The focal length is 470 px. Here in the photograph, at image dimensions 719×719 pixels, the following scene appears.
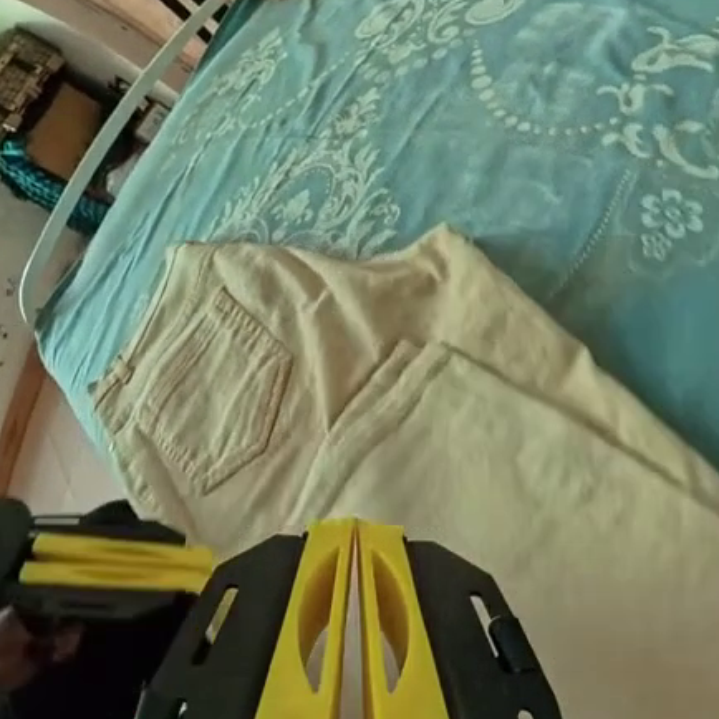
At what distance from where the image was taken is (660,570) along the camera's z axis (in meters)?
0.17

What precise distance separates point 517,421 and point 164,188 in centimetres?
75.3

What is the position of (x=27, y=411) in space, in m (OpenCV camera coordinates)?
(-2.345, 0.177, 2.875)

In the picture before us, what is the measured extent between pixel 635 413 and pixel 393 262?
20.1 cm

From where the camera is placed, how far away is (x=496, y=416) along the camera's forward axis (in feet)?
0.84

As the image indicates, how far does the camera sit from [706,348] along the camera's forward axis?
21.9 centimetres

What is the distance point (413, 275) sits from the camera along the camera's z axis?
1.099 ft

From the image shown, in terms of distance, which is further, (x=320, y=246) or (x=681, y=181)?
(x=320, y=246)

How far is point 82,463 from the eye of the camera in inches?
84.96

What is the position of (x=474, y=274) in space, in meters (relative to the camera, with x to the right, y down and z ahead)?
(0.071, -0.056, 0.299)

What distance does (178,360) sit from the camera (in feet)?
1.52

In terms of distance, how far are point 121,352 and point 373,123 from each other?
38.9 centimetres

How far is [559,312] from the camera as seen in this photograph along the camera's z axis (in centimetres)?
28.0

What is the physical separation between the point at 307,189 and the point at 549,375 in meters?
0.35

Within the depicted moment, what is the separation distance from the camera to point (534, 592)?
199mm

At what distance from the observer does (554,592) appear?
0.635 ft

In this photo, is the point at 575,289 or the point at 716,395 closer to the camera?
the point at 716,395

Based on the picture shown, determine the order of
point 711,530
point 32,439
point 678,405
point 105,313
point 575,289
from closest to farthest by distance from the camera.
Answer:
point 711,530
point 678,405
point 575,289
point 105,313
point 32,439

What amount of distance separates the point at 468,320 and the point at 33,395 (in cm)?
350.3

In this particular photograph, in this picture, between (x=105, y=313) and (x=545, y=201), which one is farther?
(x=105, y=313)

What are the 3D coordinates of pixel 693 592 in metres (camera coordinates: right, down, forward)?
(0.151, 0.087, 0.157)

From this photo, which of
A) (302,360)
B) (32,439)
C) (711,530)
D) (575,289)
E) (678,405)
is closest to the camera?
(711,530)

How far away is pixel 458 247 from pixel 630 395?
0.487ft
